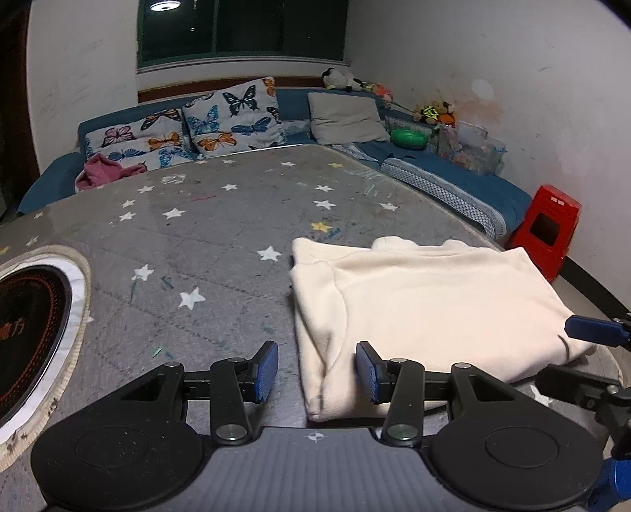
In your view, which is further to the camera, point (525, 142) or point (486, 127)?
point (486, 127)

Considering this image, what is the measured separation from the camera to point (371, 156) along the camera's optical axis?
1.682 meters

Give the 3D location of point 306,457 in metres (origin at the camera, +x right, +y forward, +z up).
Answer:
(-0.002, 0.051, -0.036)

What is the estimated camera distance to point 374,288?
21.7 cm

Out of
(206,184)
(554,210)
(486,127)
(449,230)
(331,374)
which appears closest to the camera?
(331,374)

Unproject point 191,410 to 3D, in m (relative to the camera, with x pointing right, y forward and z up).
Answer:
(-0.076, 0.152, -0.080)

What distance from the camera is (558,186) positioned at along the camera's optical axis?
1317 millimetres

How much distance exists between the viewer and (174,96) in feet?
5.142

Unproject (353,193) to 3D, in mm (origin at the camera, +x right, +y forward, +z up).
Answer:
(51, 405, 120)

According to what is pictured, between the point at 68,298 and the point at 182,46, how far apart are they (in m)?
2.604

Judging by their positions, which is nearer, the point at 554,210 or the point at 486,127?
the point at 554,210

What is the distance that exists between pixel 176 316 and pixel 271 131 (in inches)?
69.57

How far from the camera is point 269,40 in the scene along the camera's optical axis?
2.032 metres

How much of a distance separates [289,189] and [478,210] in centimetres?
116.4

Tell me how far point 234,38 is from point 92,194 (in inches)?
98.06

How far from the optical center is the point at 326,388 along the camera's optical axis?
0.468ft

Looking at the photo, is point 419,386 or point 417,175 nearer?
point 419,386

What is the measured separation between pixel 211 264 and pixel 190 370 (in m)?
0.113

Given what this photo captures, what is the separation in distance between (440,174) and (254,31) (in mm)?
2135

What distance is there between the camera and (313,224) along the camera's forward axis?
0.328 meters

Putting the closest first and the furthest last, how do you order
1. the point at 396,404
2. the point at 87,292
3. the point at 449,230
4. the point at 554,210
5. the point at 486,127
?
the point at 396,404 < the point at 87,292 < the point at 449,230 < the point at 554,210 < the point at 486,127

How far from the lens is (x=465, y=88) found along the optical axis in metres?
1.611

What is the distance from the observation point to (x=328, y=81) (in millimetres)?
1941
